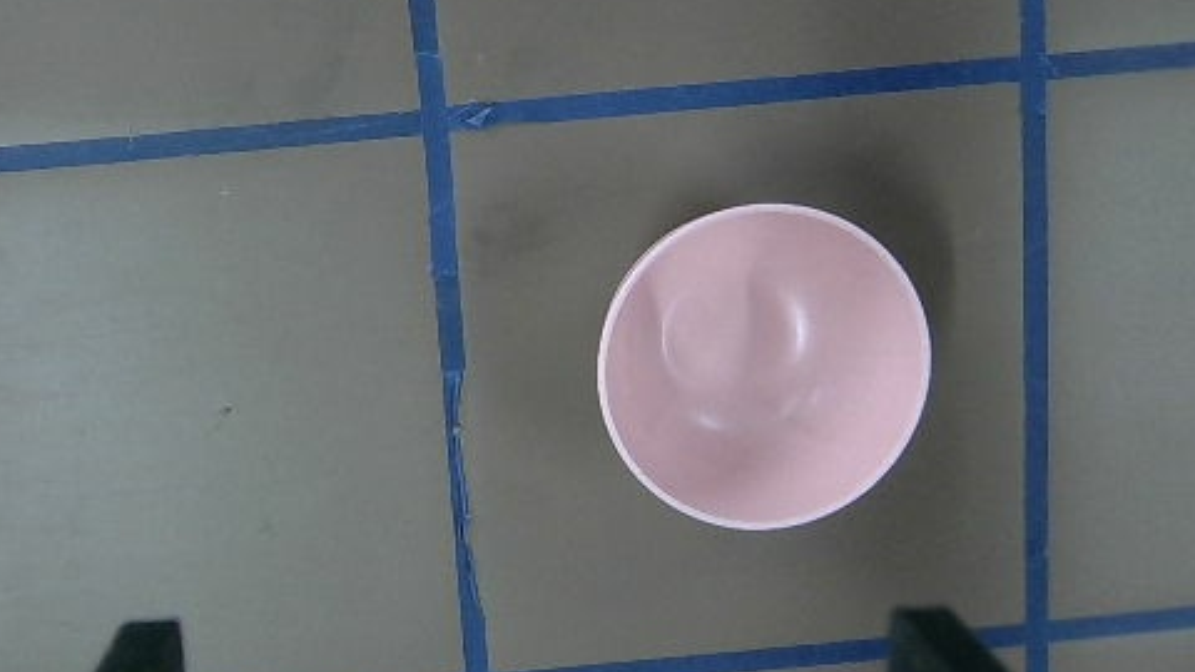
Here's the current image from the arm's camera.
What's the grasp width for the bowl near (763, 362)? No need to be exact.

About 12 centimetres.

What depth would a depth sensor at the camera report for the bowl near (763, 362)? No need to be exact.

About 47 centimetres.

